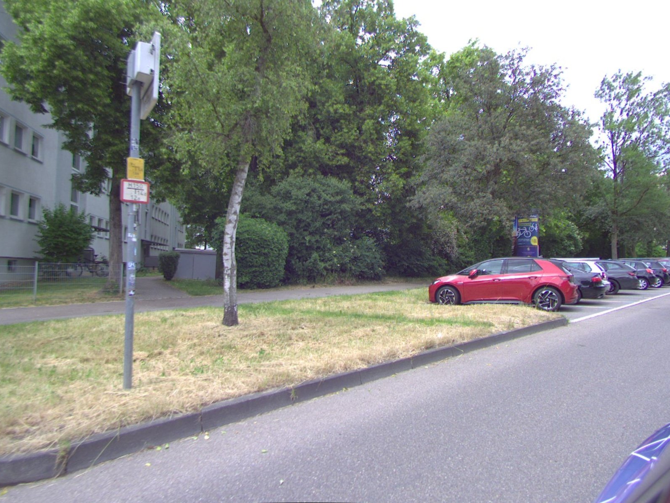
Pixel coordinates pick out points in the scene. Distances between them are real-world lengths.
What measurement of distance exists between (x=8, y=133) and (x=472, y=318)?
17386 mm

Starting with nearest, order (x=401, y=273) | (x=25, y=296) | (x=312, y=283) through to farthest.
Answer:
(x=25, y=296), (x=312, y=283), (x=401, y=273)

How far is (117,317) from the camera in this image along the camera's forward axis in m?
8.96

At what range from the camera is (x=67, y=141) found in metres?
15.6

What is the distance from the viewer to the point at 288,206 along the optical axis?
18.7 m

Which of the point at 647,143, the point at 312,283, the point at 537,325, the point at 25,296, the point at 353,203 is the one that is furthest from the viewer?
the point at 647,143

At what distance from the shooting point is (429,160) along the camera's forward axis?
20114 mm

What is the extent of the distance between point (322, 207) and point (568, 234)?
30615 millimetres

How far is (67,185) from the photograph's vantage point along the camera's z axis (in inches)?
764

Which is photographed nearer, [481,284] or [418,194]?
[481,284]

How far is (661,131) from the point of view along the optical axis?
96.7 ft

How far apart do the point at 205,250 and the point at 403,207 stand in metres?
10.6

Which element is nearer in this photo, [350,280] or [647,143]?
[350,280]

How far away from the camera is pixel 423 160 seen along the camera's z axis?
20.7 metres

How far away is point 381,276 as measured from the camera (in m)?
22.7

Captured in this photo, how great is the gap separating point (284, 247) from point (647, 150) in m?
30.8

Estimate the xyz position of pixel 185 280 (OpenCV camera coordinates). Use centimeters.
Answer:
(-693, 127, 1890)

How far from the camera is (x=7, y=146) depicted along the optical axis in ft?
49.3

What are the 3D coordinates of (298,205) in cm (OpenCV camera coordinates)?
(-167, -201, 1885)

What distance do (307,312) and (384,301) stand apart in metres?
2.93

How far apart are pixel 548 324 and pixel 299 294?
8929mm

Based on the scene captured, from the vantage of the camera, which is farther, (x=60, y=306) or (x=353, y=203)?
(x=353, y=203)

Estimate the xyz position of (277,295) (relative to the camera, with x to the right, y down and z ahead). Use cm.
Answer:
(-210, 154, 1512)
